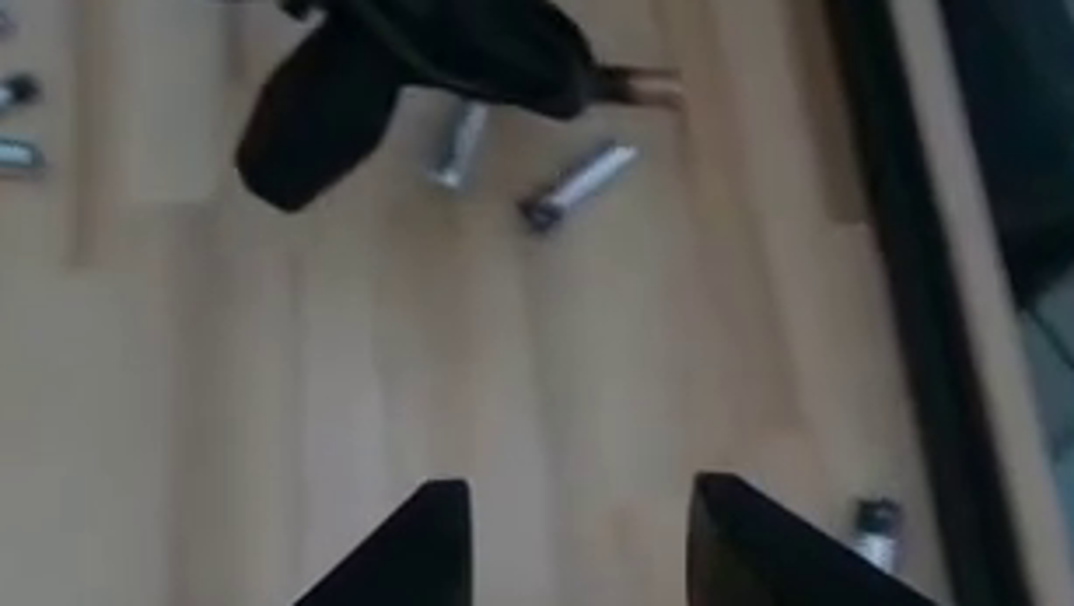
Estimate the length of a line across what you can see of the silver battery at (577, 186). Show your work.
Real span ≈ 5.1 cm
Endpoints: (527, 223), (632, 148)
Span in the image = √((632 - 527)² + (223 - 148)²) = 129 px
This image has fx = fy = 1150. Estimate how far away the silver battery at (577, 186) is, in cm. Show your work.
Depth = focal length · real span / span in the image = 1150 · 5.1 / 129 = 45.5 cm
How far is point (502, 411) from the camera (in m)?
0.423
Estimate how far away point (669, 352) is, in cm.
42.3
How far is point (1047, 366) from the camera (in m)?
1.199
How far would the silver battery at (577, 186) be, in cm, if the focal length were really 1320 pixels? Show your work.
Depth = focal length · real span / span in the image = 1320 · 5.1 / 129 = 52.2 cm
